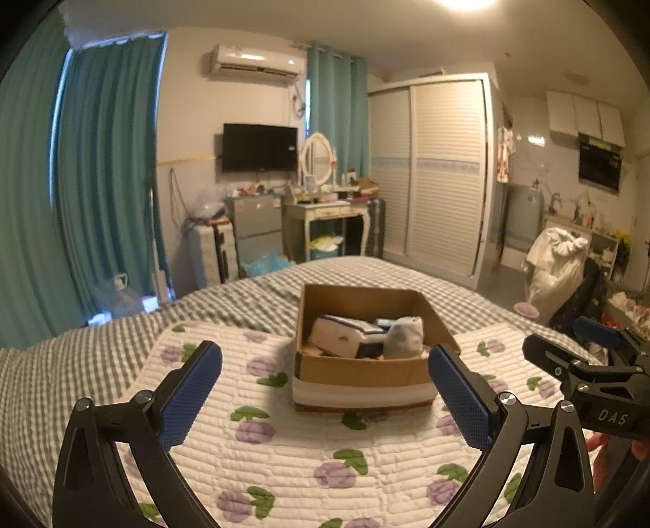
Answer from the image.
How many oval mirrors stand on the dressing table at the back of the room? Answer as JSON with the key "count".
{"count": 1}

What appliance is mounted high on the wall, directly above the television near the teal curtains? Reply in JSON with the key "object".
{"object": "air conditioner"}

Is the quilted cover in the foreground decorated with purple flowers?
Yes, it is.

How much distance lies between pixel <193, 193> and the cardboard box at <358, 366>, point to point in m? Round it.
2.0 m

Give me the depth of pixel <456, 203>. (Unit: m) Round it.
2.0 m

